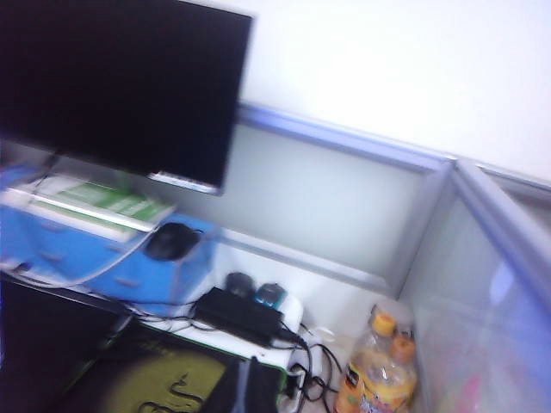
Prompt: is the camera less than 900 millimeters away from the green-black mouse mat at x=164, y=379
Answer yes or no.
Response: Yes

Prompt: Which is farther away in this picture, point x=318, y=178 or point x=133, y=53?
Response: point x=318, y=178

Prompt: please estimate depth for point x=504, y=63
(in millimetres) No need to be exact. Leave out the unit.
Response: 682

